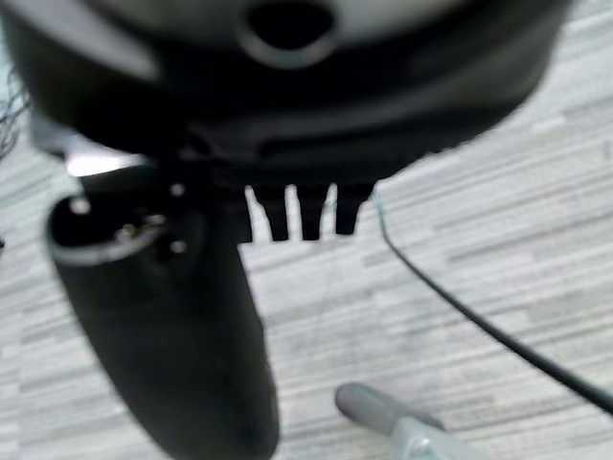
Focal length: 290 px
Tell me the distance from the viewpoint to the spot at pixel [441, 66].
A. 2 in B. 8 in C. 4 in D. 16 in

A

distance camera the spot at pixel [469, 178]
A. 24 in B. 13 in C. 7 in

A

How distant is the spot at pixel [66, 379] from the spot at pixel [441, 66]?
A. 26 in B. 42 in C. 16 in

B

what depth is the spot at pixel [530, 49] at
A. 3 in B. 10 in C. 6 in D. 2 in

D

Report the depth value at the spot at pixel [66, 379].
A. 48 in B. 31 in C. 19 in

B

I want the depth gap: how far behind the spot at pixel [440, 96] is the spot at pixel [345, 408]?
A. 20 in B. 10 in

A

